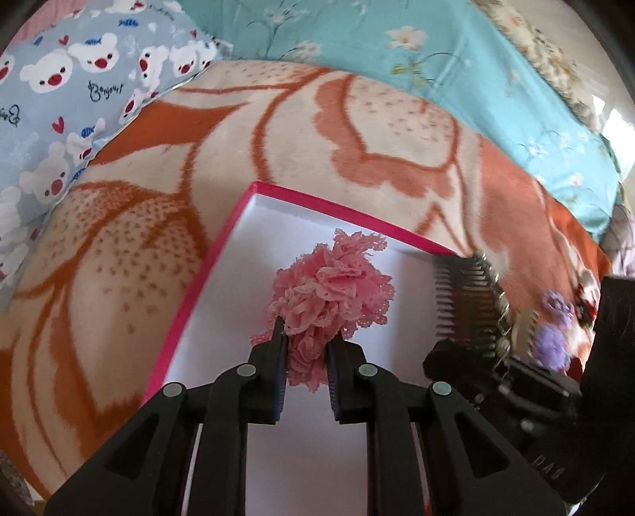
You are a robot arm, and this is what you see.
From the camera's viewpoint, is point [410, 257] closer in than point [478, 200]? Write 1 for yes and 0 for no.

1

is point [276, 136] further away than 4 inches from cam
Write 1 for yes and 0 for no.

1

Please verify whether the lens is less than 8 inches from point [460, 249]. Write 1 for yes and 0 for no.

0

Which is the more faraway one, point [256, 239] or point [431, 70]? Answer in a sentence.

Depth comparison of point [256, 239] and point [431, 70]: the farther is point [431, 70].

